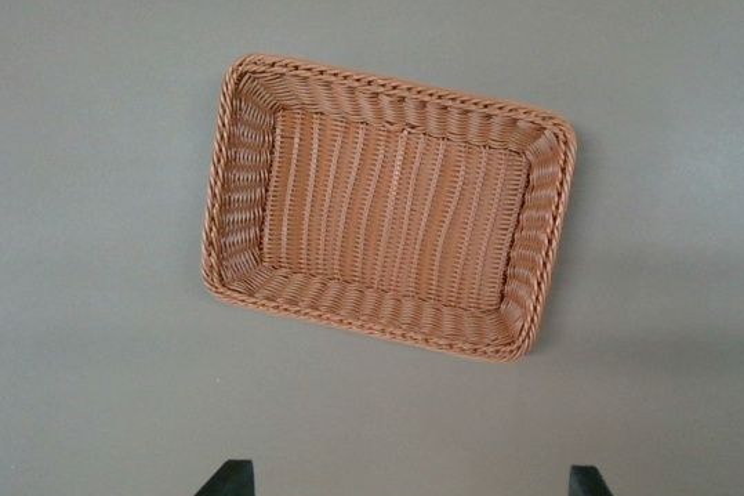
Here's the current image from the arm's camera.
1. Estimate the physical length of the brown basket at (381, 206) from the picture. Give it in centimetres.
34.1 centimeters
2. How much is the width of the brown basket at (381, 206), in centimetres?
24.1 centimeters
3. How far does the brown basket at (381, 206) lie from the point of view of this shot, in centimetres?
57.2 centimeters
